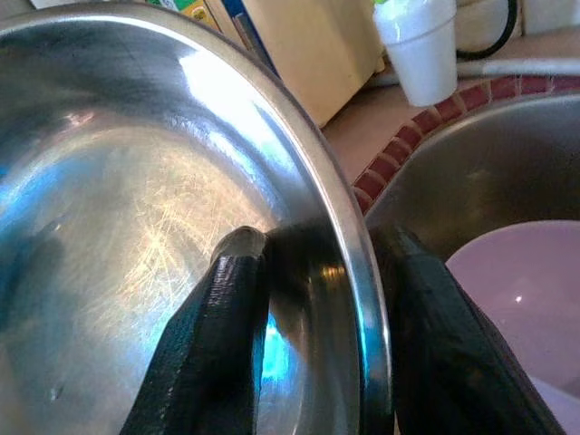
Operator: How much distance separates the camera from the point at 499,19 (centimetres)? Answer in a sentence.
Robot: From the viewpoint of this photo, the point at 499,19 is 28.2 centimetres away.
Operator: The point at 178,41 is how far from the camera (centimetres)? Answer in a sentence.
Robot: In this image, the depth of the point at 178,41 is roughly 7.9 centimetres.
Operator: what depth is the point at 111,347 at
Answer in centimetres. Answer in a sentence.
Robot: Looking through the camera, the point at 111,347 is about 11.4 centimetres away.
